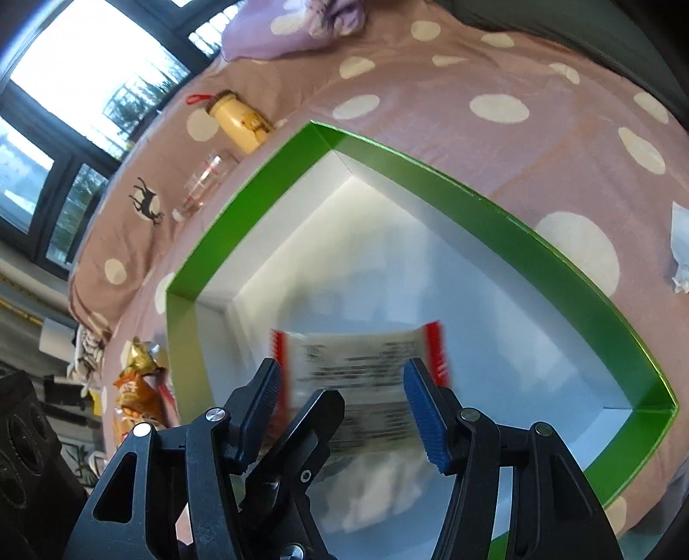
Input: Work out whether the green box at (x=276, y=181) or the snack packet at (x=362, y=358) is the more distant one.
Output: The green box
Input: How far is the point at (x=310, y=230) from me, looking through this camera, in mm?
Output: Around 236 mm
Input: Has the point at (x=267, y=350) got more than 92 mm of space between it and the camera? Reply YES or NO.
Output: YES
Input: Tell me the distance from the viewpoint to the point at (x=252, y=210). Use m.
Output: Around 0.209 m
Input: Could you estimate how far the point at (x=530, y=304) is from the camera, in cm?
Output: Around 11.2 cm
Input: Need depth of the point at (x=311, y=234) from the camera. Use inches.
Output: Around 9.2 in
